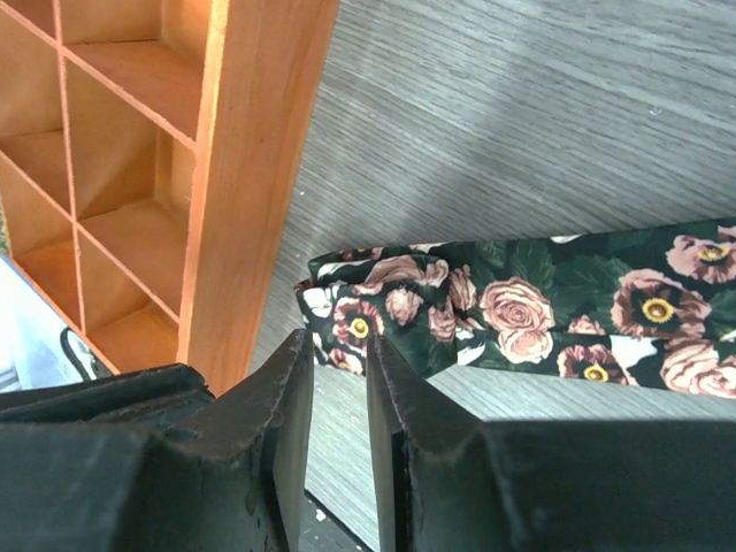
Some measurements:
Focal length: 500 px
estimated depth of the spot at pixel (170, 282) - 22 cm.
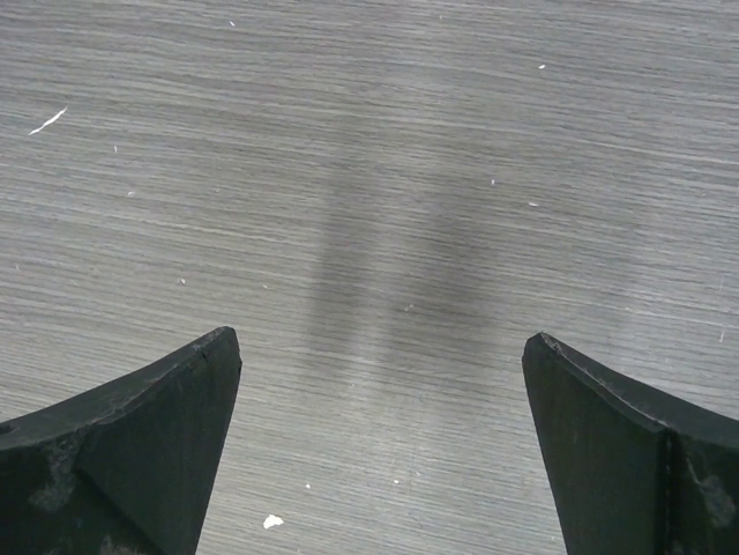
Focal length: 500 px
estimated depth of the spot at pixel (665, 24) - 22 cm.
